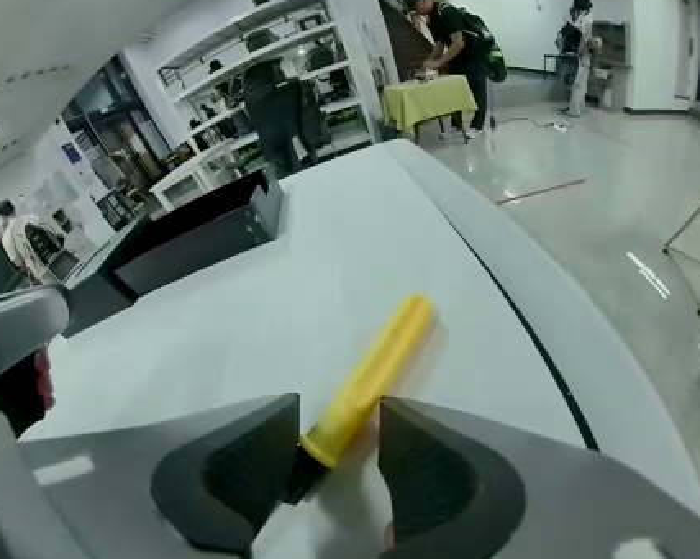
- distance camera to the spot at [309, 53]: 6.8 feet
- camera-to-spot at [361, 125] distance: 9.7 feet
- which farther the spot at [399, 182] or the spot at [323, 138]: the spot at [323, 138]
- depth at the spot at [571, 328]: 0.4 feet
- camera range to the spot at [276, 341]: 0.5 feet
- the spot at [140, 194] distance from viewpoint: 13.5 feet
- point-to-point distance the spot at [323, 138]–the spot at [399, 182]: 7.0 feet
